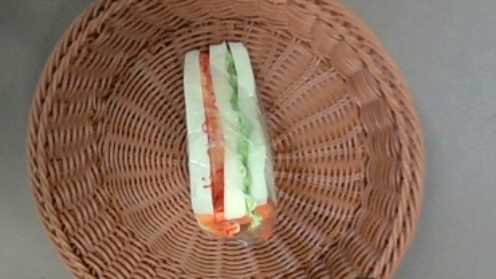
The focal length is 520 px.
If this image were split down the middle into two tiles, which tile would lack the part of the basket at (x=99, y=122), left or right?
Right.

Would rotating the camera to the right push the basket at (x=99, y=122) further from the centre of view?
Yes.

